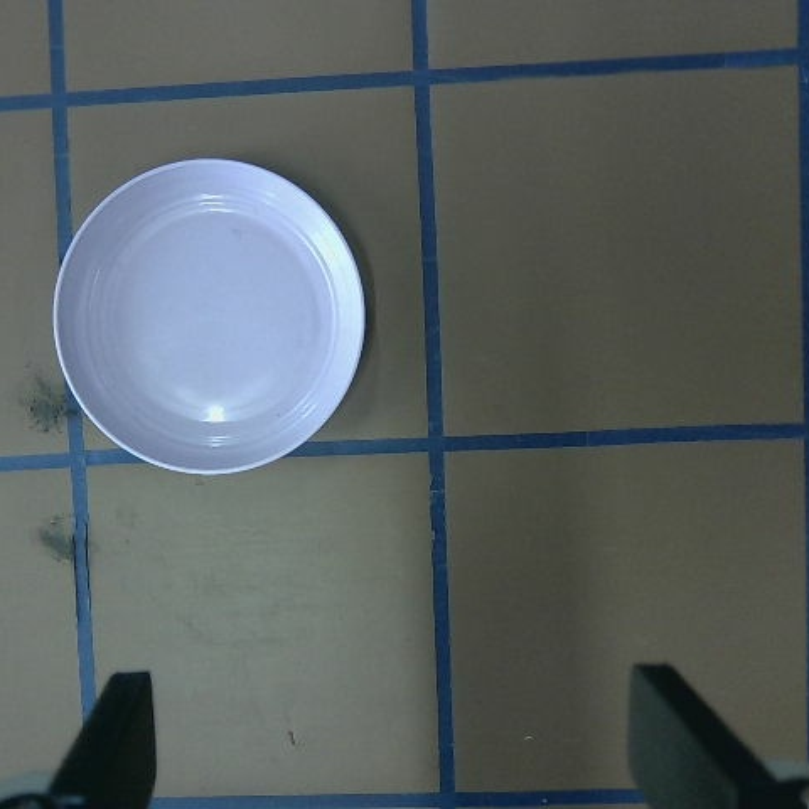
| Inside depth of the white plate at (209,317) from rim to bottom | 0.9 in |
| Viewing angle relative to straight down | 3° |
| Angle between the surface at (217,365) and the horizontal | 1° |
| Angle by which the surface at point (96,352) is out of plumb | 58° |
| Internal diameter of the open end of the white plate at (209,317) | 7.4 in |
